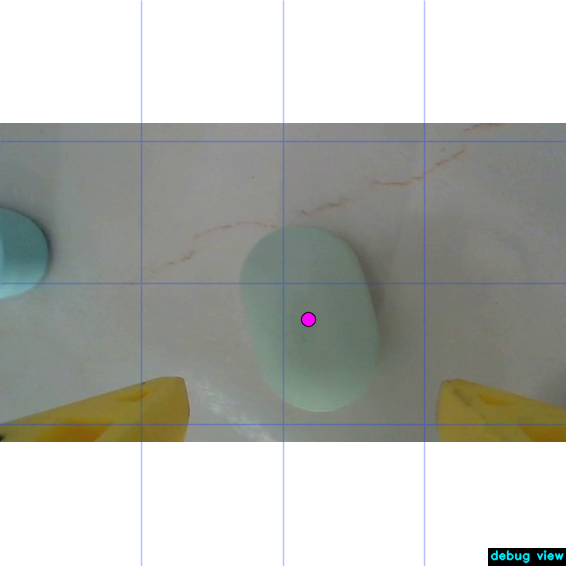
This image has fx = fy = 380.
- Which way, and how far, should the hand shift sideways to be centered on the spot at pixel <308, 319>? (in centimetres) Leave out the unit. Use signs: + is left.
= 0.1
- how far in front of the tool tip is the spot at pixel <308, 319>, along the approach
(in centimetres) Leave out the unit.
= 2.7
